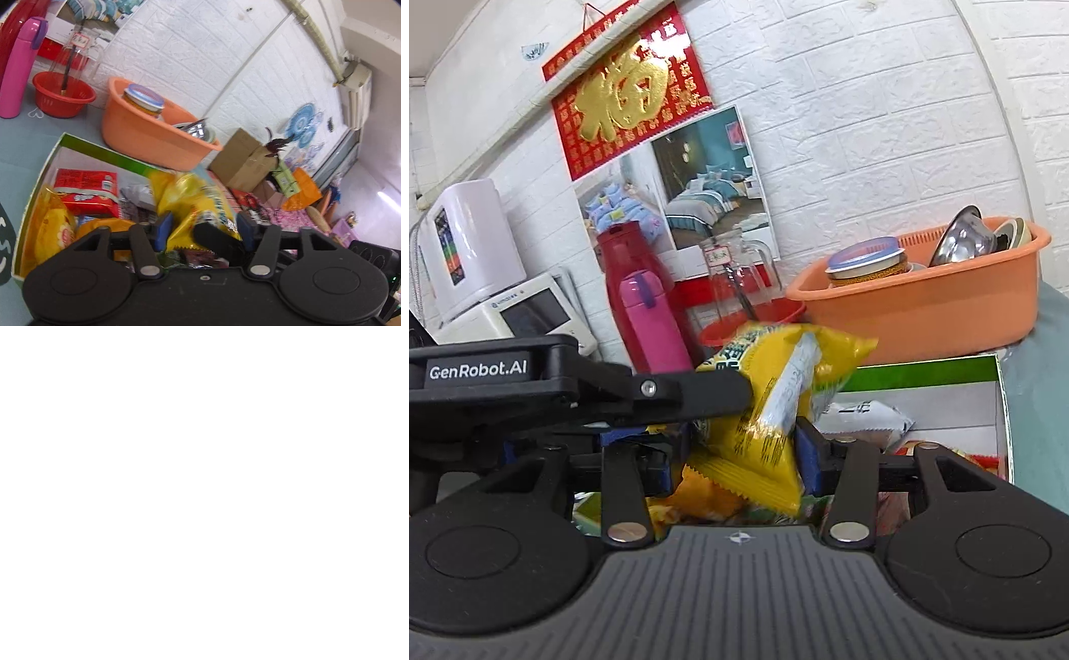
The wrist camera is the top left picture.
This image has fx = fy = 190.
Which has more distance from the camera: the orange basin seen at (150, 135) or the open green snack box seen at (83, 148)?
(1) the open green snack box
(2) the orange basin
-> (2) the orange basin
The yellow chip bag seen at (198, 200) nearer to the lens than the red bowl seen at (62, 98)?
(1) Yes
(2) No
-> (1) Yes
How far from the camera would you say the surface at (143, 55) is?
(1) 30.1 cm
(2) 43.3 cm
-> (2) 43.3 cm
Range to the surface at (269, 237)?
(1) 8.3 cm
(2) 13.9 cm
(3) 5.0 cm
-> (1) 8.3 cm
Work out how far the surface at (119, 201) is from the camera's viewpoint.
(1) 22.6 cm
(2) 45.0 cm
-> (1) 22.6 cm
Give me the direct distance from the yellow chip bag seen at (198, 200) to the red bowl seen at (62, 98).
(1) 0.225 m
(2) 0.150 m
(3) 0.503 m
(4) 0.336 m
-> (4) 0.336 m
